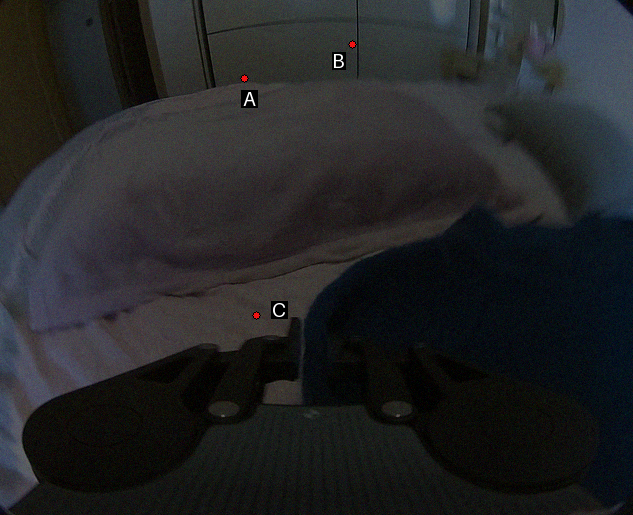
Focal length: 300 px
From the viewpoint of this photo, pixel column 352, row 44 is 134 centimeters away.
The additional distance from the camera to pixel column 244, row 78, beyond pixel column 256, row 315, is 111 centimeters.
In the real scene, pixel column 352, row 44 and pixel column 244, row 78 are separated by 62 centimeters, point to point.
